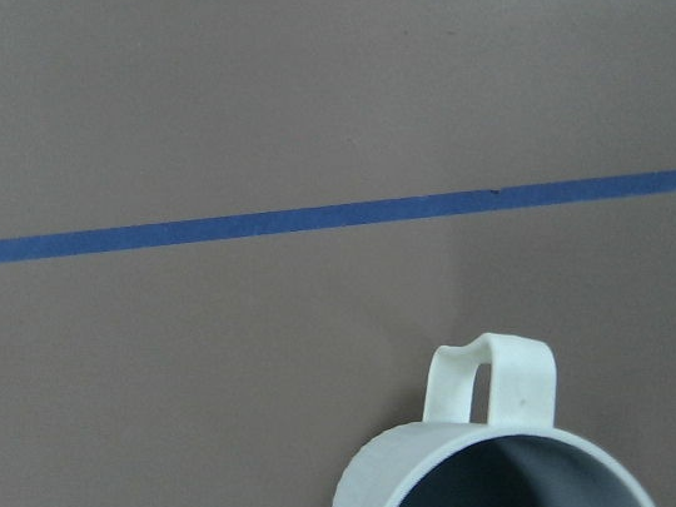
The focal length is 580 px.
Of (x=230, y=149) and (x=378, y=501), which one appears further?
(x=230, y=149)

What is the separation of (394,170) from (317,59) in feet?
0.202

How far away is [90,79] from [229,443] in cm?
16.8

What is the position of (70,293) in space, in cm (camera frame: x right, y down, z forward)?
(-11.2, 1.7, 24.0)

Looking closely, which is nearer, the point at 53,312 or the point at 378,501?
the point at 378,501

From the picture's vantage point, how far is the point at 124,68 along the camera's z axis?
25.7cm

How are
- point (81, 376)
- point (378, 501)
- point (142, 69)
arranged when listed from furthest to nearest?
point (142, 69), point (81, 376), point (378, 501)

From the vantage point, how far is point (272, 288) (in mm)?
246

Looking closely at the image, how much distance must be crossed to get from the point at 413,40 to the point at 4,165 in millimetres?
188

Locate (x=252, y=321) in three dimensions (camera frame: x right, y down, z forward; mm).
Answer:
(-36, 29, 244)

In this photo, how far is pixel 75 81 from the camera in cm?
25.4

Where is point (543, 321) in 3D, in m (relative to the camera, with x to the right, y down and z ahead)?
(0.089, 0.029, 0.253)

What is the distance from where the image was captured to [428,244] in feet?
0.834

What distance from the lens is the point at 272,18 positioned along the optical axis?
0.265 meters

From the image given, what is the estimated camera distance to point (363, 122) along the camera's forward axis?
0.261 meters

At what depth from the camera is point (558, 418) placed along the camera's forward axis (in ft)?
0.812

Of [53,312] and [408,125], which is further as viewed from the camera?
[408,125]

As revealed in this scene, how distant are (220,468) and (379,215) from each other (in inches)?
4.92

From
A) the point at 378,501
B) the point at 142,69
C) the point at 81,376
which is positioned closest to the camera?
the point at 378,501

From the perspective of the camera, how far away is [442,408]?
0.237 meters

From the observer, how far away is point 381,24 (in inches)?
10.58

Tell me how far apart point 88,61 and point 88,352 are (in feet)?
0.417
